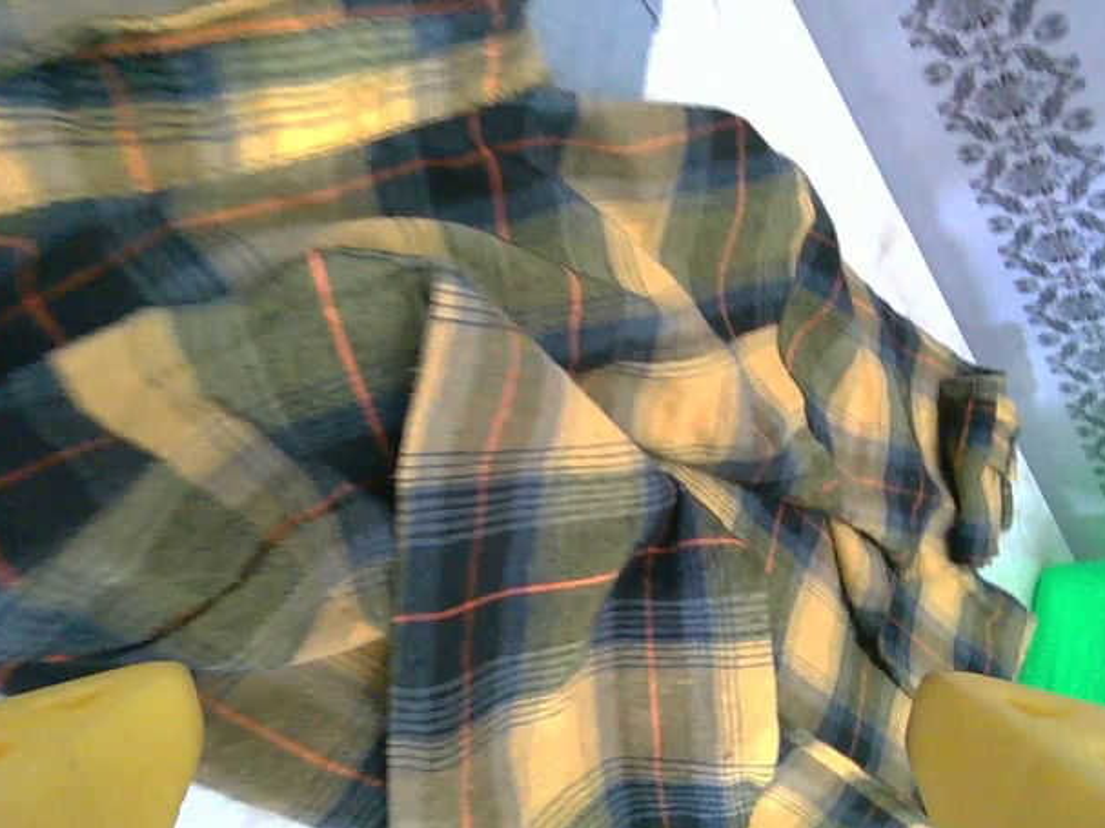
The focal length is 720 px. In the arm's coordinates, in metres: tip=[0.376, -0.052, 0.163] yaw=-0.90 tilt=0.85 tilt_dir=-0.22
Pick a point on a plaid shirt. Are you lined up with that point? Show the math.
Plaid shirt: at (445, 401)
Going straight down, the gripper lands at: (258, 592)
Gap right in the picture: about 0.044 m
Gap up in the picture: about 0.048 m
Picture right, in the arm's axes = (cos(yaw), sin(yaw)) = (cos(-0.90), sin(-0.90)) = (0.622, -0.783)
Picture up, in the arm's axes = (-sin(yaw), cos(yaw)) = (0.783, 0.622)
Move = gap right * picture right + gap up * picture up = 0.044 * (0.622, -0.783) + 0.048 * (0.783, 0.622) = (0.065, -0.005) m
Goal = tip + move = (0.376, -0.052) + (0.065, -0.005) = (0.441, -0.057) m
Distance to move = sqrt(0.065^2 + (-0.005)^2) = 0.065 m
Lined up (within 0.02 m)? 0.065 >= 0.02, so no
